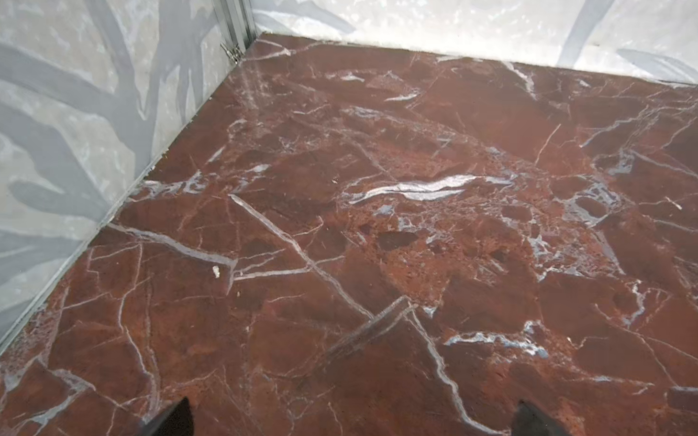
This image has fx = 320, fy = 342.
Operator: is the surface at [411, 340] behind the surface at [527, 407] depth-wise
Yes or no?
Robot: Yes
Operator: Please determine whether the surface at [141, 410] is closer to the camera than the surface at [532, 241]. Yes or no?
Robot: Yes
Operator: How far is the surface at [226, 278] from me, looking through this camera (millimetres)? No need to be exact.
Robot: About 205 millimeters
